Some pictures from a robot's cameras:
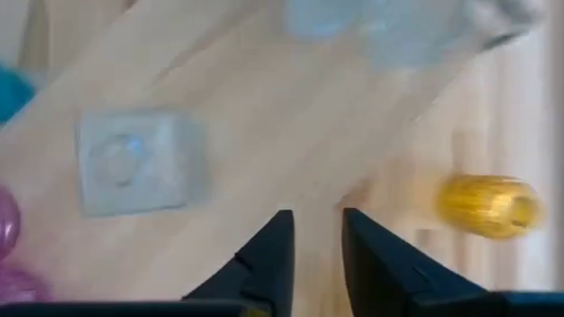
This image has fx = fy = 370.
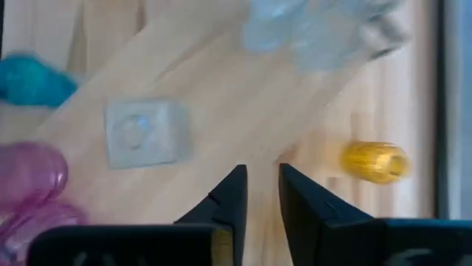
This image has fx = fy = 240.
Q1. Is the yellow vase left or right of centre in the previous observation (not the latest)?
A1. right

